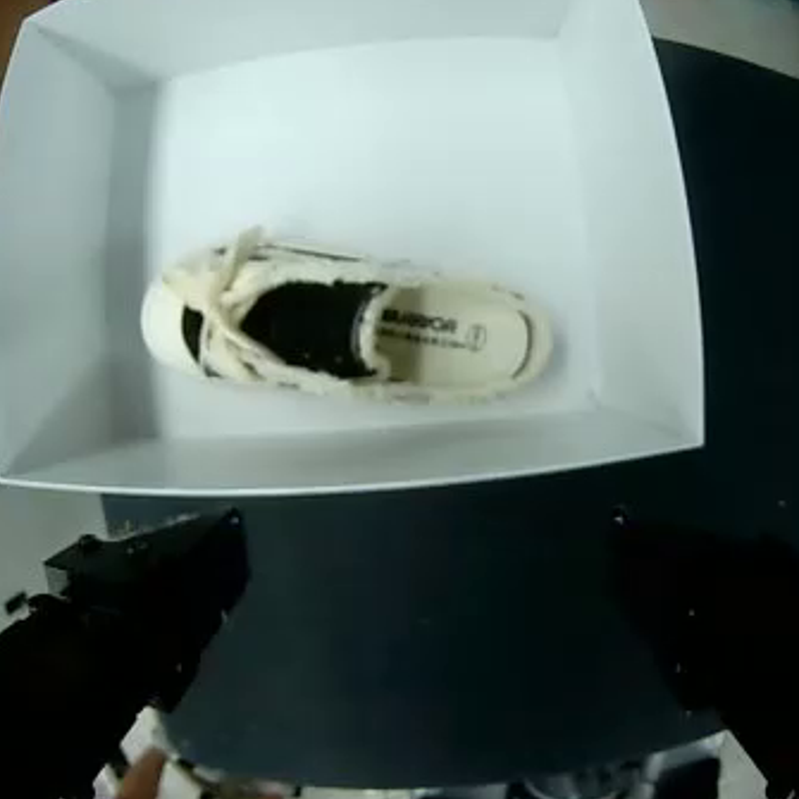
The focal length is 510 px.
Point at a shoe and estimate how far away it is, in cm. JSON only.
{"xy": [254, 311], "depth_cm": 28.1}
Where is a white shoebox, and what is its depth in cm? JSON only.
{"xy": [428, 89], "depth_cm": 34.0}
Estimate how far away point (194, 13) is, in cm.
26.1
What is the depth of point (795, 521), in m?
0.348
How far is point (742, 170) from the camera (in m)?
0.346
